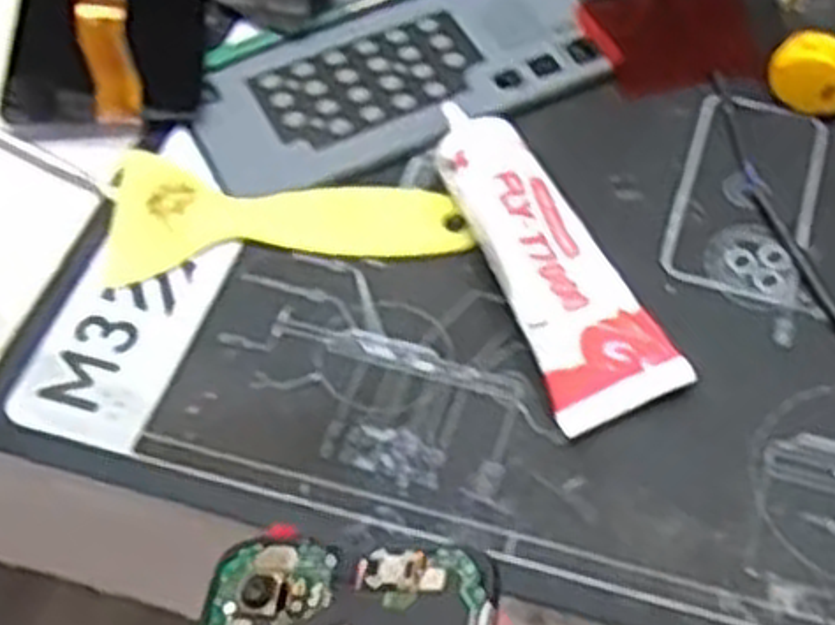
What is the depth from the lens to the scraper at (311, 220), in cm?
42.0
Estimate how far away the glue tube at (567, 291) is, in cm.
40.3
